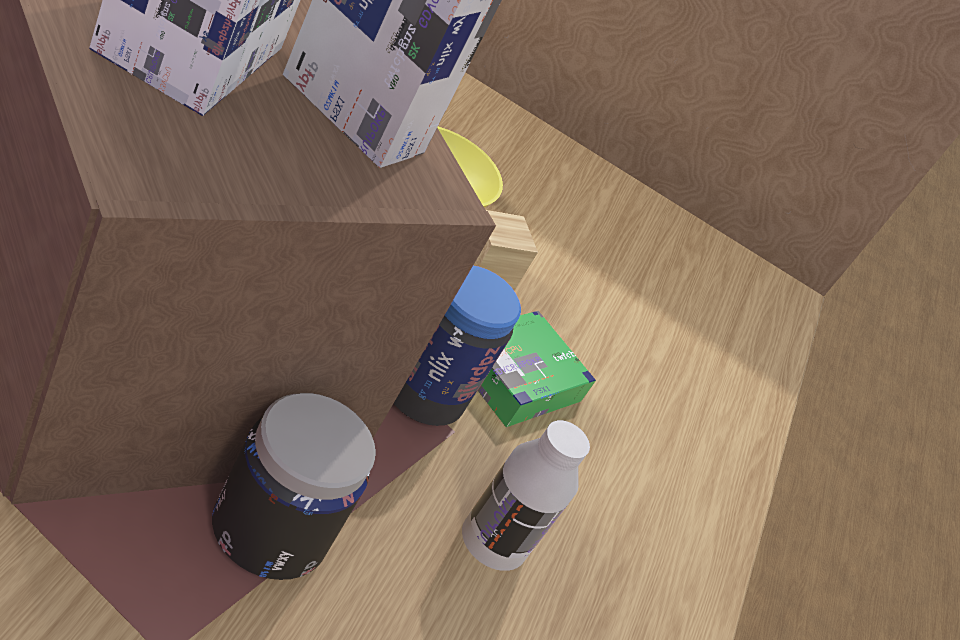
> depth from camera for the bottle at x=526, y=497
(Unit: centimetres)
81.6cm
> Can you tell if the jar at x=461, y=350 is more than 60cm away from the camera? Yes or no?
Yes
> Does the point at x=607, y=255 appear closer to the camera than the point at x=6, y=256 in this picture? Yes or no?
No
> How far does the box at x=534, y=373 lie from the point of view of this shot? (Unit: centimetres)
97.7cm
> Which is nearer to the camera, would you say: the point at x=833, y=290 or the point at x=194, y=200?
The point at x=194, y=200
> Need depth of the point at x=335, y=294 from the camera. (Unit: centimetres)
71.8cm
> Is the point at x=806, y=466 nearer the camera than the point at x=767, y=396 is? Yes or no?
No
